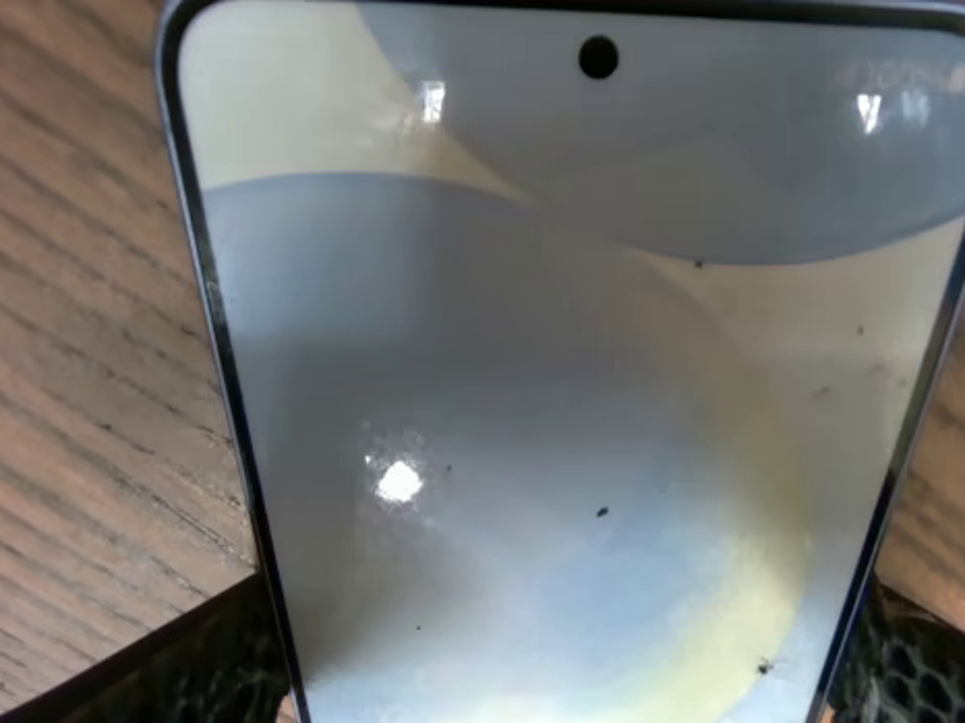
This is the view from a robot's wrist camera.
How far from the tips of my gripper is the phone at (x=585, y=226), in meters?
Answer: 0.056
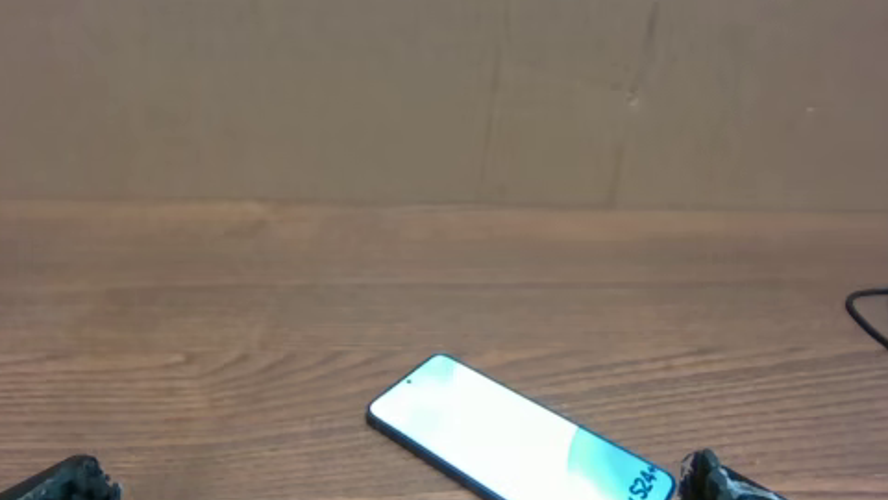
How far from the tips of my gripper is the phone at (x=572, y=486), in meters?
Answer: 0.239
